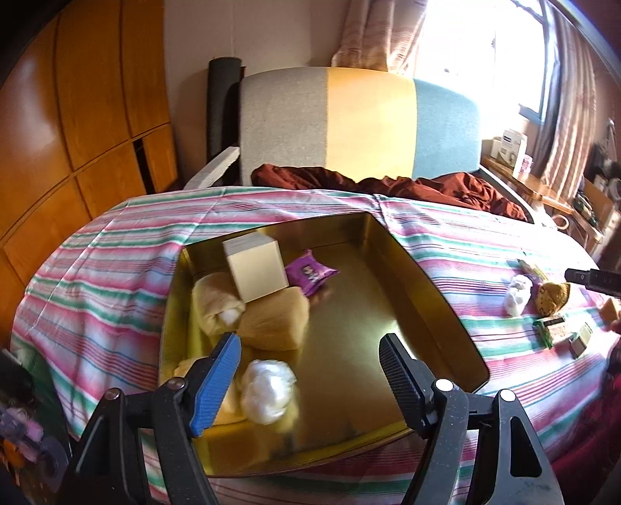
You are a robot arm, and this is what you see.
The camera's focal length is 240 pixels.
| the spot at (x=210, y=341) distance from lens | 24.1 centimetres |
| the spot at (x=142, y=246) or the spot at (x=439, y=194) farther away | the spot at (x=439, y=194) |
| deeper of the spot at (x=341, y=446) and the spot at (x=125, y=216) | the spot at (x=125, y=216) |
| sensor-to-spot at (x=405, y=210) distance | 44.6 centimetres |
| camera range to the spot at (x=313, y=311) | 27.2 centimetres |
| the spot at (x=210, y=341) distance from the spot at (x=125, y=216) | 49.6 centimetres |
